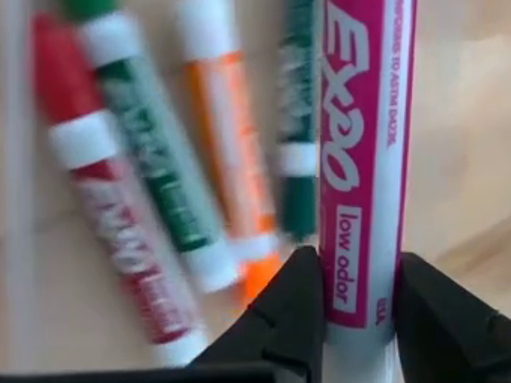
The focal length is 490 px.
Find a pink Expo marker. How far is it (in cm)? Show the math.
Position in the image: (361, 138)
Edges: (319, 154), (406, 158)
Size in pixels = √((406 − 319)² + (158 − 154)²) = 87 px
Real size ≈ 1.5 cm
Depth = focal length × real size / size in pixels = 490 × 1.5 / 87 = 8.4 cm
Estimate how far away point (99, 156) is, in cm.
14.8
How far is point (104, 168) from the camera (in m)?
0.149
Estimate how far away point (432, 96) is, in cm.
27.7
